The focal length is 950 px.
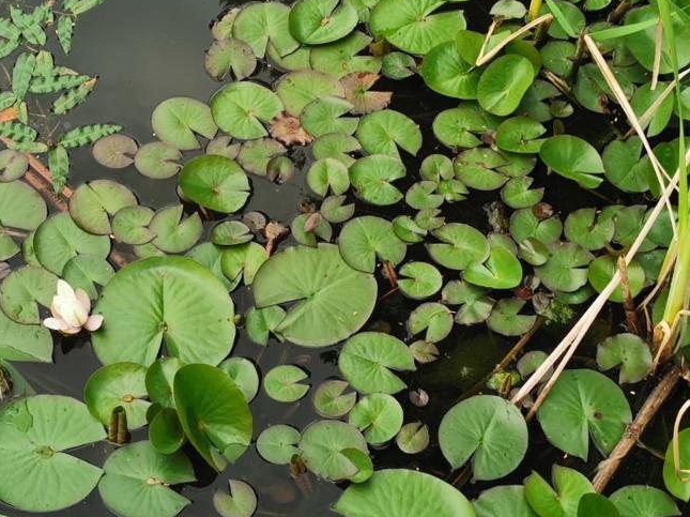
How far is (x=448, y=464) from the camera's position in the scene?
2474mm

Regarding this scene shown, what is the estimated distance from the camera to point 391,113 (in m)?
3.17

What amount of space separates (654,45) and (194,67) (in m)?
1.58

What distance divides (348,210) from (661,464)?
3.91 ft

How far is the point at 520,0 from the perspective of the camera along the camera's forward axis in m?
3.56

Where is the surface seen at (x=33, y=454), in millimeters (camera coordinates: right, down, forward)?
(-803, 505, 2413)

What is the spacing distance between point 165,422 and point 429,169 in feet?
4.06

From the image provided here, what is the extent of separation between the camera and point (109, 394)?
251cm

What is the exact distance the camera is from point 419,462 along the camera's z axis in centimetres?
249

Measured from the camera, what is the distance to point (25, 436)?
2436 millimetres

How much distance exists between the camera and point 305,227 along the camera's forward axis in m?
2.92

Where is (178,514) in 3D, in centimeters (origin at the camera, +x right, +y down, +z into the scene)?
(-43, 65, 238)

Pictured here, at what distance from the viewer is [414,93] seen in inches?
130

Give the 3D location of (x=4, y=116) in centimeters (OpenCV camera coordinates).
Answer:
(-112, -47, 317)

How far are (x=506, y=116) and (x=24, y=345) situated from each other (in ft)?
5.58

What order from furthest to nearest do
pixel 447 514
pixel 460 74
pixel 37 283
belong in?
pixel 460 74, pixel 37 283, pixel 447 514

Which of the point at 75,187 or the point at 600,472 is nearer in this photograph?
the point at 600,472

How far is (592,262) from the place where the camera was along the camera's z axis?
9.39 ft

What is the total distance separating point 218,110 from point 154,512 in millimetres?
1397

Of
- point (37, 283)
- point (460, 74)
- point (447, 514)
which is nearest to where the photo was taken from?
point (447, 514)

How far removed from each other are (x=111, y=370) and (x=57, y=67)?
4.26 ft

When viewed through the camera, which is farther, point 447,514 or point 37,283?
point 37,283

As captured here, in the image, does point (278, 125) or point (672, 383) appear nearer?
point (672, 383)
